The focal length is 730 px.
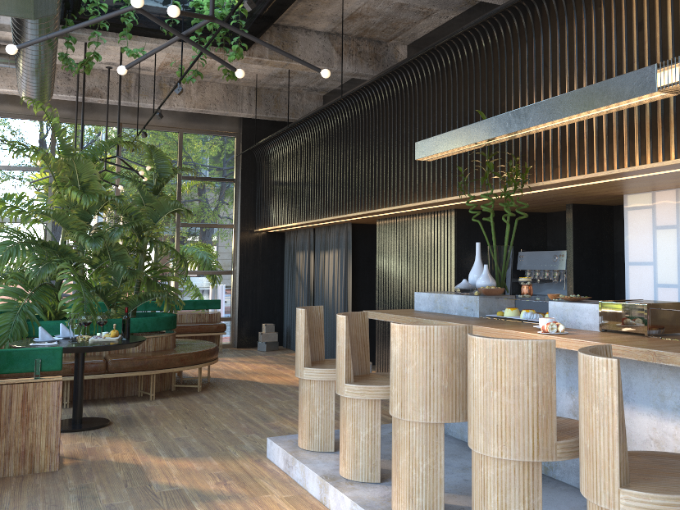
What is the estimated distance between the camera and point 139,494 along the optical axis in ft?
15.9

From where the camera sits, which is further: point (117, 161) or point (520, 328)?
point (117, 161)

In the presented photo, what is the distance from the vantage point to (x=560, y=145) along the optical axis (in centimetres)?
518

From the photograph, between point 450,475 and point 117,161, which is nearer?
point 450,475

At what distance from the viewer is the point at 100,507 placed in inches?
182

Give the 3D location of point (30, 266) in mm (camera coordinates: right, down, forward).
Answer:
(-3192, 107, 8122)

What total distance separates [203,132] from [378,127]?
5.56m

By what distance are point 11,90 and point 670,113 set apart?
9.87 meters

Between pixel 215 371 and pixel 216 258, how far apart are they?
3.34 metres

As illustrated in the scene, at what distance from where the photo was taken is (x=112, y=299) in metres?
8.90

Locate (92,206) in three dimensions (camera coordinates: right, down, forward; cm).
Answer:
(-280, -57, 876)

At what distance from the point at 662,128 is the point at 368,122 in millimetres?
4703

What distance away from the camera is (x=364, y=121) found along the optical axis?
8.66 m

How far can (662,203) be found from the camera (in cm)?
556

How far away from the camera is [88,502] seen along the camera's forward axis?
4714 millimetres

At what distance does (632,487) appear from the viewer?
2.25m

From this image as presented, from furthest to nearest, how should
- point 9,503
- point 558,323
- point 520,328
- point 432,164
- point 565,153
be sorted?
1. point 432,164
2. point 565,153
3. point 9,503
4. point 520,328
5. point 558,323

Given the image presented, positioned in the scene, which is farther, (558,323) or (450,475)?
(450,475)

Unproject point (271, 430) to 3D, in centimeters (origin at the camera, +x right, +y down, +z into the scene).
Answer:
(-58, 151, 655)

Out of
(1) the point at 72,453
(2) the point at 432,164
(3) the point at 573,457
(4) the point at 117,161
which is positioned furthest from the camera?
(4) the point at 117,161

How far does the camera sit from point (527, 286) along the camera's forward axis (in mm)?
4867

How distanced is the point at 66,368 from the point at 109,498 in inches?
128

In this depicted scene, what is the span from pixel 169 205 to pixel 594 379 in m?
7.35
